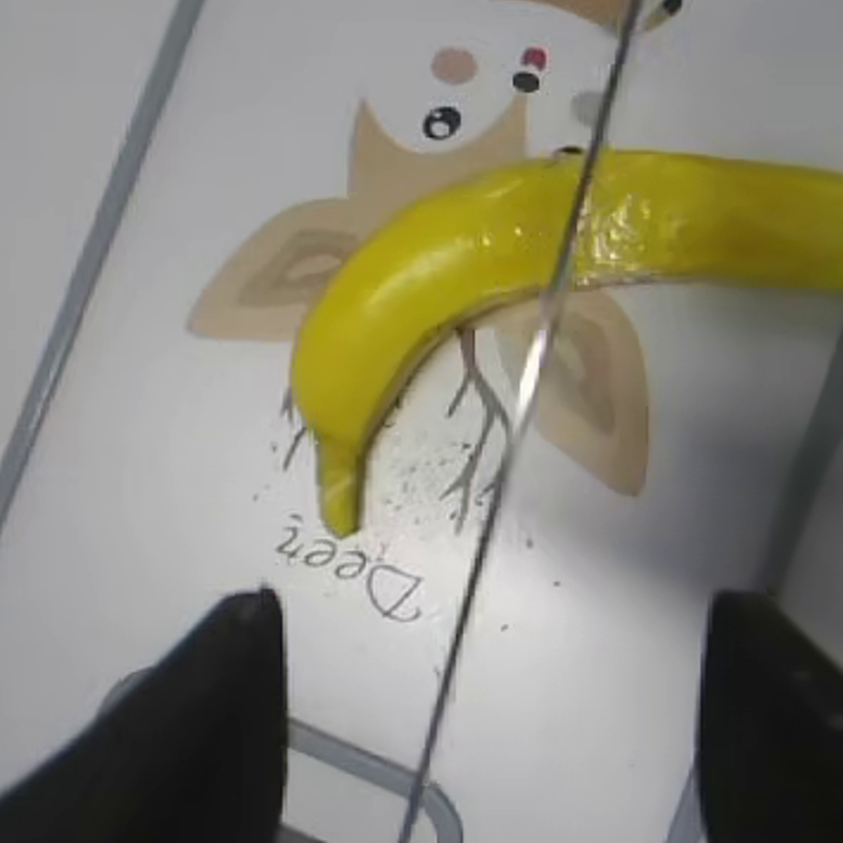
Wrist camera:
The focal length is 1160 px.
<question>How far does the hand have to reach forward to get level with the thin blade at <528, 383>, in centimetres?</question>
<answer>20.3</answer>
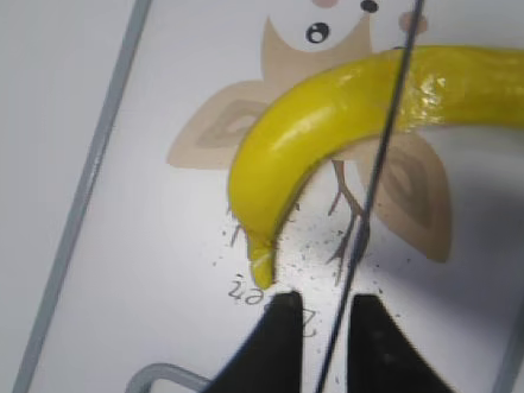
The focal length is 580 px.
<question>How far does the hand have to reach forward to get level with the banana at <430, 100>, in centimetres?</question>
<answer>13.3</answer>
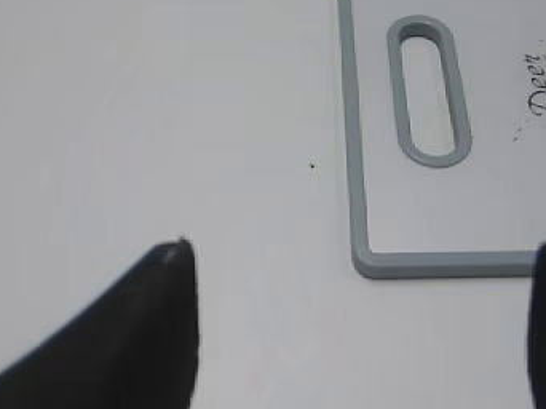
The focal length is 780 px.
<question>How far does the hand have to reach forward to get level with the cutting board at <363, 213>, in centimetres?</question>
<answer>24.4</answer>
